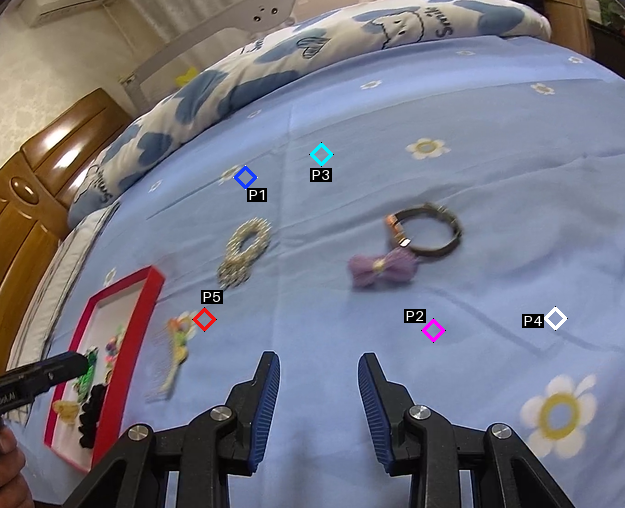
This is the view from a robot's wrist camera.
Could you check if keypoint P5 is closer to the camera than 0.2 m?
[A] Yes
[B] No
[B] No

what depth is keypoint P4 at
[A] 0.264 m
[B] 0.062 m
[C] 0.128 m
[C] 0.128 m

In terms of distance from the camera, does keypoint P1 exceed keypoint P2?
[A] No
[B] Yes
[B] Yes

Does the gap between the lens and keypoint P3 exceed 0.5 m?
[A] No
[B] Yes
[A] No

